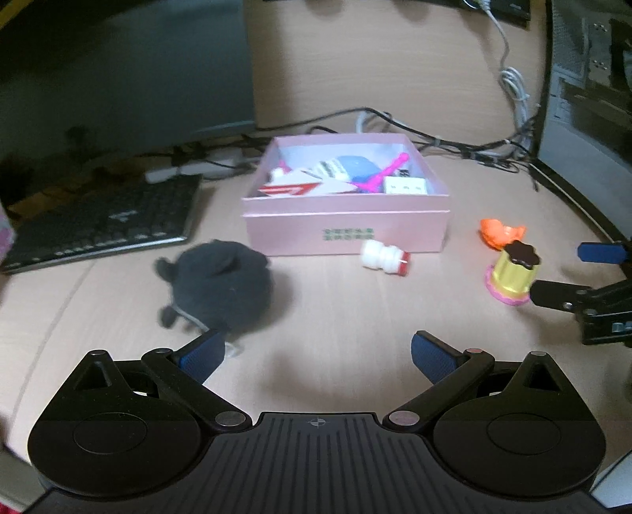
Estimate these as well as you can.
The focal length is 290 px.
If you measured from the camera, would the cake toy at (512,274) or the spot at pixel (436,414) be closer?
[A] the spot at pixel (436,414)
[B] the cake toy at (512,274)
[A] the spot at pixel (436,414)
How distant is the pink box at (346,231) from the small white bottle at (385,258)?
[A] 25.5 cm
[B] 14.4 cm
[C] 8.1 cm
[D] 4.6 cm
[D] 4.6 cm
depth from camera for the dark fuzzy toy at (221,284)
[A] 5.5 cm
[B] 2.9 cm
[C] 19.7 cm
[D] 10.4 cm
[C] 19.7 cm
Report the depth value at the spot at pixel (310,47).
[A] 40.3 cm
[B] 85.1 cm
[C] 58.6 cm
[A] 40.3 cm
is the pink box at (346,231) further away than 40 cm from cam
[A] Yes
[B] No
[B] No
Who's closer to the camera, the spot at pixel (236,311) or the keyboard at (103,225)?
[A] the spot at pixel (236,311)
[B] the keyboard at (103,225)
[A] the spot at pixel (236,311)
